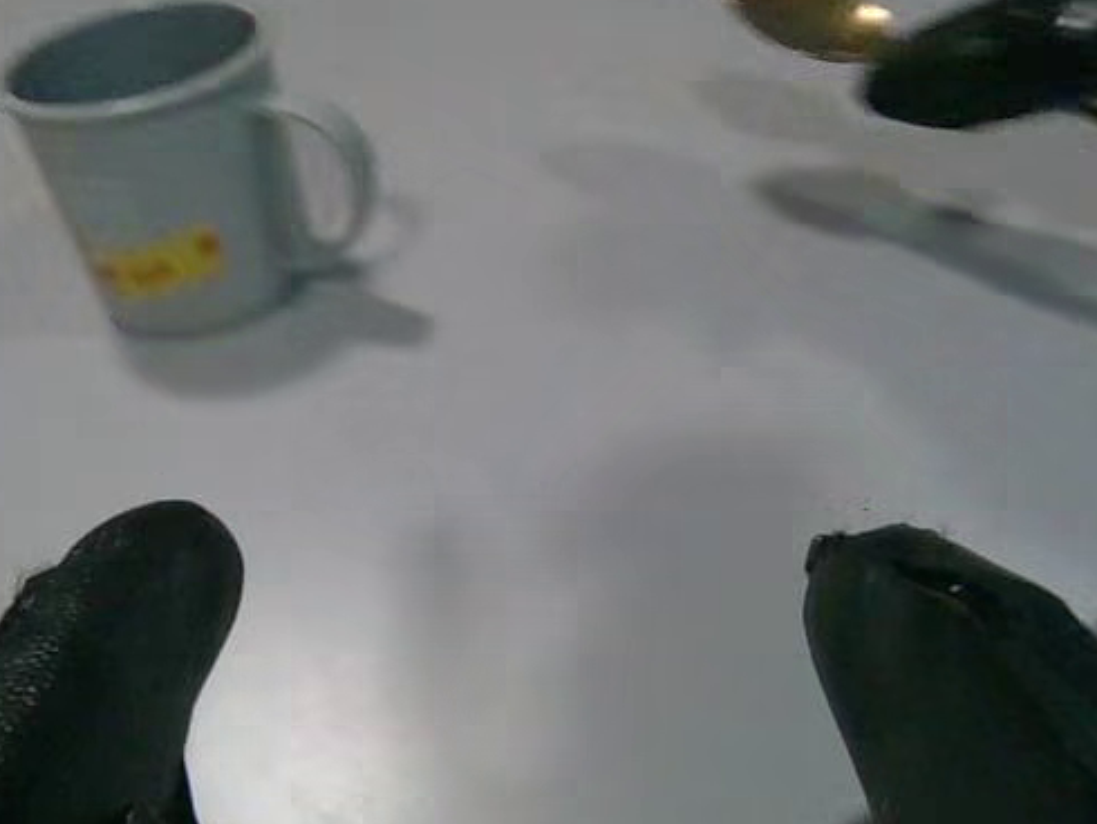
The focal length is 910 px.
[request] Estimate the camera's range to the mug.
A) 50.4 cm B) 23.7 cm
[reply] B) 23.7 cm
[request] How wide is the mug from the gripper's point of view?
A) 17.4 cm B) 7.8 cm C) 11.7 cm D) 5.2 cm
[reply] B) 7.8 cm
